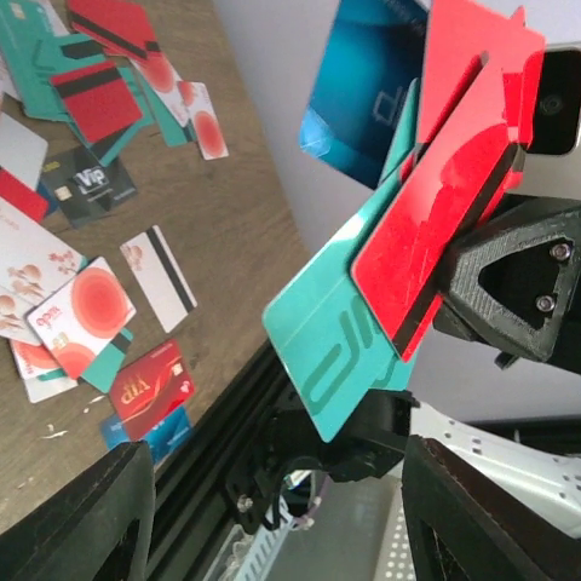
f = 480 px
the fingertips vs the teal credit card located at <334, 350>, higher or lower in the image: lower
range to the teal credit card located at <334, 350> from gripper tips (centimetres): 4
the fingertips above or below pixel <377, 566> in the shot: above
